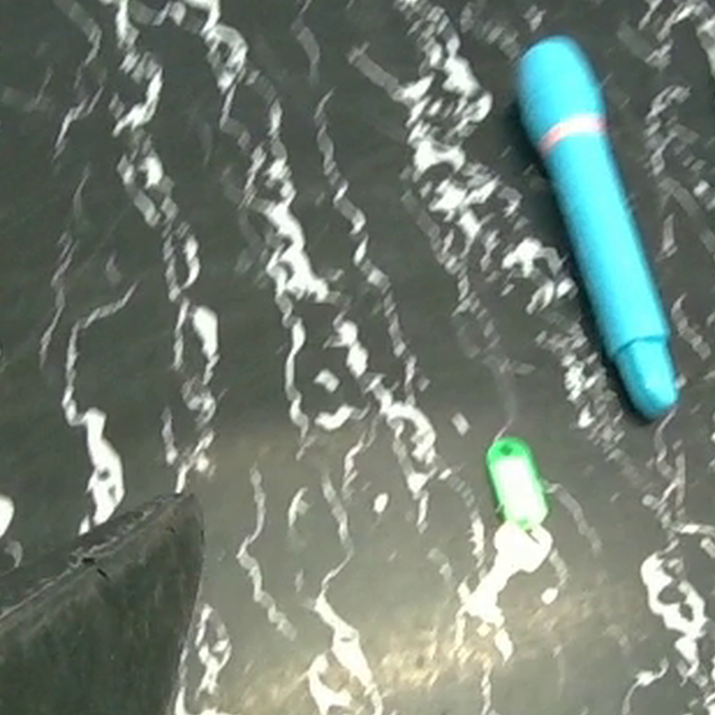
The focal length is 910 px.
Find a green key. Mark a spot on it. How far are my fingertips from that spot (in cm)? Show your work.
Where the fingertips would meet: at (466, 518), depth ≈ 14.9 cm
Green key: at (507, 459), depth ≈ 45.0 cm
Forward = object depth − fingertip depth = 45.0 − 14.9 = 30.1 cm
Right of the fingertips ≈ 1.7 cm
Down from the fingertips ≈ 0.7 cm
Total distance = √(forward² + right² + down²) = √(30.1² + 1.7² + 0.7²) = 30.2 cm
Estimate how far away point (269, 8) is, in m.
0.55
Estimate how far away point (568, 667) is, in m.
0.41
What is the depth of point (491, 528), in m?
0.43
